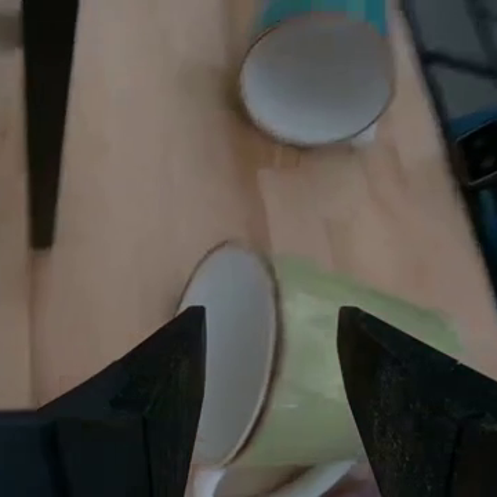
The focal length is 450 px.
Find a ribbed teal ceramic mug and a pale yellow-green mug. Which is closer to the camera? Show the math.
Ribbed teal ceramic mug: pixel (316, 82), depth ≈ 28.1 cm
Pale yellow-green mug: pixel (278, 421), depth ≈ 16.5 cm
Depths: 16.5 < 28.1
Closer: pale yellow-green mug
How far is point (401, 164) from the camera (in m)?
0.36
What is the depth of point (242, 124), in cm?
30.5
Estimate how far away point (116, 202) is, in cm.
24.9
